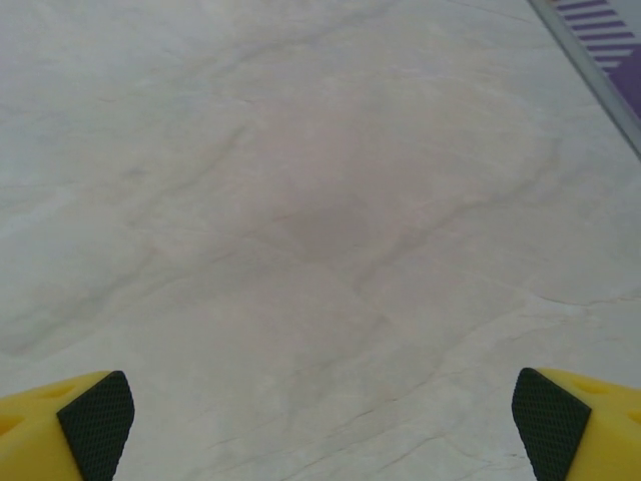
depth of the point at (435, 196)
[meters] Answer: 0.244 m
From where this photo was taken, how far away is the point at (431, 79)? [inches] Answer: 10.7 in
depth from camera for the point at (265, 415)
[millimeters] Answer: 202 mm
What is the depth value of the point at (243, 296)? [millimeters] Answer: 221 mm
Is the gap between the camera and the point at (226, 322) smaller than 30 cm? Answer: yep
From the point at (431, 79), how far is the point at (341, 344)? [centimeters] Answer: 19.0 cm
